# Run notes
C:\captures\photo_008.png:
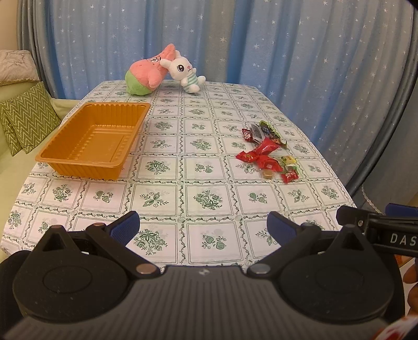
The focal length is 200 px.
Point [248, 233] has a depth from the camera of 31.5cm.
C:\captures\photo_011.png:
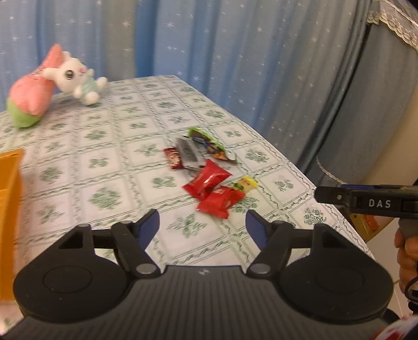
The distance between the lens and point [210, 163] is 30.9cm.
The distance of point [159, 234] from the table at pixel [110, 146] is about 21.4cm.
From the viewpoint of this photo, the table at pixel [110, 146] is 35.9cm away.
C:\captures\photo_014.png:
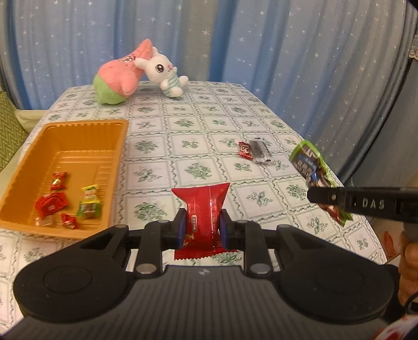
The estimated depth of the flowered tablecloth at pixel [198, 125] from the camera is 51.6cm.
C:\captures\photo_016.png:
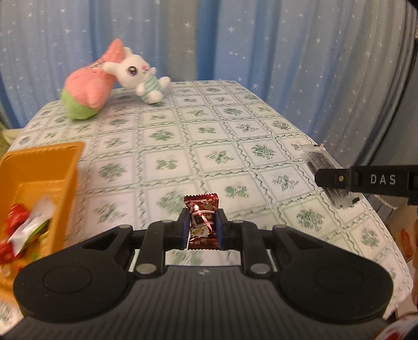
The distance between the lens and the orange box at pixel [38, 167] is 27.1cm.
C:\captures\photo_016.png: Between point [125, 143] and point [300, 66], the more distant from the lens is point [300, 66].
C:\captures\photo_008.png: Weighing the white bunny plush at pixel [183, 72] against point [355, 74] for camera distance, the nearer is the white bunny plush at pixel [183, 72].
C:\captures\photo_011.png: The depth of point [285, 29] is 73.7cm.
